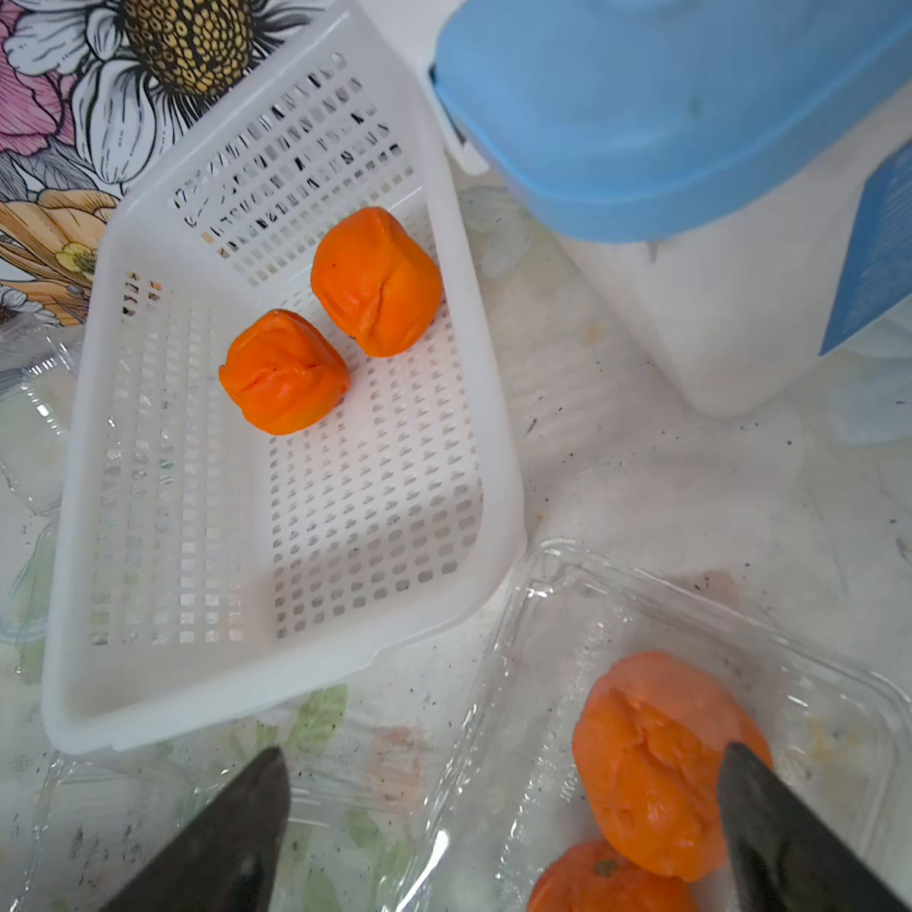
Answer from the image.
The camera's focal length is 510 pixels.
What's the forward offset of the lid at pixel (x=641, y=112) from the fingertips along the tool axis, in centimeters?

3.5 centimeters

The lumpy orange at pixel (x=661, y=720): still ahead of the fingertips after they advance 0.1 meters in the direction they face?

no

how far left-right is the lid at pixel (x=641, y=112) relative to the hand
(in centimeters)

2.2 centimeters right

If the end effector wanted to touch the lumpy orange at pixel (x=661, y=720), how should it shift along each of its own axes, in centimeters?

5.2 centimeters right, 5.4 centimeters down, 5.5 centimeters forward

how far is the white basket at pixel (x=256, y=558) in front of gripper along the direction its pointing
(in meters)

0.222 meters

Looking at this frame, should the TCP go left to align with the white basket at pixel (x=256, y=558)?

yes

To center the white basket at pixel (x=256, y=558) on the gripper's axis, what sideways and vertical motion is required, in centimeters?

16.6 centimeters left, 11.4 centimeters down

